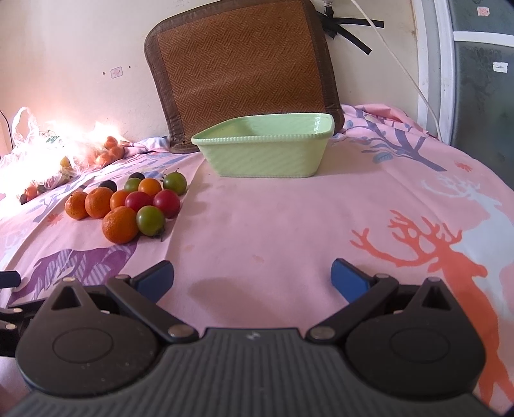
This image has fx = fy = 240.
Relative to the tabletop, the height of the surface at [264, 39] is 19.1 cm.
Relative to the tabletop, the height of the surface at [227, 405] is 7.3 cm.
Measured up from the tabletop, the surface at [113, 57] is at 23.7 cm.
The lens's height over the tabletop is 12.0 cm.
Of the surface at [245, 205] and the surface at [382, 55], the surface at [245, 205] is lower.
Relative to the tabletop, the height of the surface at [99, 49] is 27.5 cm.
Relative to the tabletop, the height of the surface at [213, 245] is 0.0 cm.
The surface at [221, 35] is 21.2 cm above the tabletop.
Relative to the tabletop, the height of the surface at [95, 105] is 13.2 cm.
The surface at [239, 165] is 1.6 cm above the tabletop.
